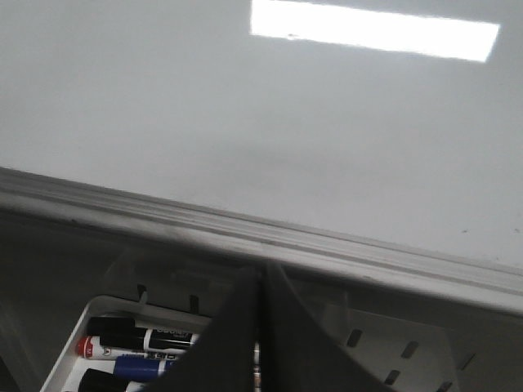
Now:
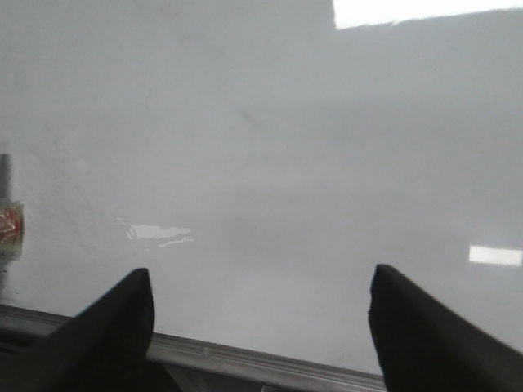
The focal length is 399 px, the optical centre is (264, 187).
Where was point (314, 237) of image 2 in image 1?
[183, 44]
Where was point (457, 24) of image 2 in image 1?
out of view
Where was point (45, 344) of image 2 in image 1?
on the gripper
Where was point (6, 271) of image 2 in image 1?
out of view
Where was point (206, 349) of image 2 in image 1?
[0, 184]
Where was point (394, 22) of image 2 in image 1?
out of view
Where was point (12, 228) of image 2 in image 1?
out of view
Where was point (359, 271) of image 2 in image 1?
[235, 93]
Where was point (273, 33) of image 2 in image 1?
out of view
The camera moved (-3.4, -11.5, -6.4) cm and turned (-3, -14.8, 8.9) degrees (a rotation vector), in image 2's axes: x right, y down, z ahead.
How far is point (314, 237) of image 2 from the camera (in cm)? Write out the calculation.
Match in image 1: (183, 44)
Lens distortion: small
Corrected for the turn = (183, 44) rotated by (3, 14.8, -8.9) degrees = (264, 30)
Shift in y = 30 − 237 = -207 px
Pixels from centre = 30 − 187 = -157 px
Depth = (focal length × move down − pixels from centre × move ahead) / shift = (399 × (-11.5) − (-157) × (-6.4)) / (-207) = (-4588.5 − 1004.8) / (-207) = -5593.3 / (-207) = 27.0 cm
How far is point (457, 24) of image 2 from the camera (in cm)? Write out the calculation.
Match in image 1: out of view, so can't triangulate
Depth by eye ≈ 24.1 cm
